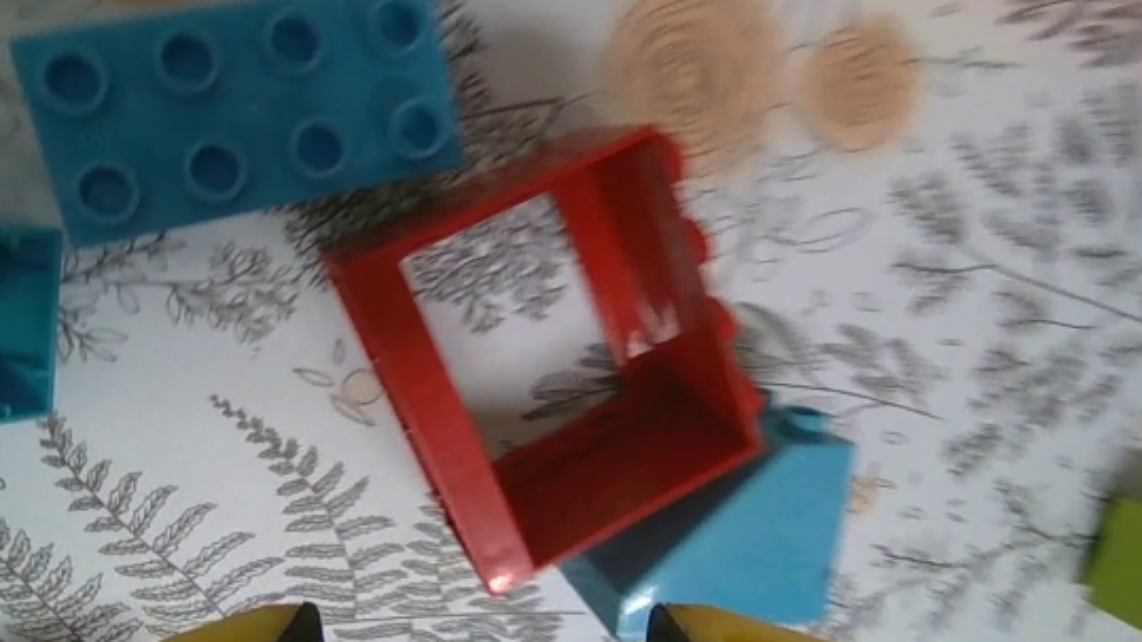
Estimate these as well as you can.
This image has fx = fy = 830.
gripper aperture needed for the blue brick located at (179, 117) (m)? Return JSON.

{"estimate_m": 0.031}

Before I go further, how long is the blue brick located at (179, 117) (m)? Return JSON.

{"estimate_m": 0.063}

